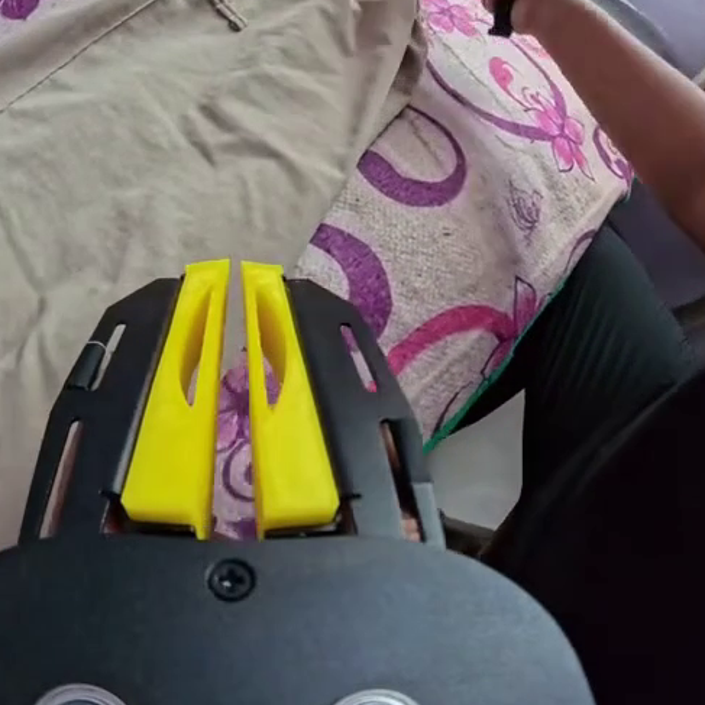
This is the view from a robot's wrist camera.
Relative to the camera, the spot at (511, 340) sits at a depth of 44.2 cm.
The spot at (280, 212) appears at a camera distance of 30.3 cm.
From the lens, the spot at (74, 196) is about 23.4 cm away.
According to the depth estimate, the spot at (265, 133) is 30.6 cm from the camera.
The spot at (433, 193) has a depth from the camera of 37.6 cm.
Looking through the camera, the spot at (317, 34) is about 34.1 cm away.
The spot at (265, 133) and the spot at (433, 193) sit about 17.1 cm from each other.
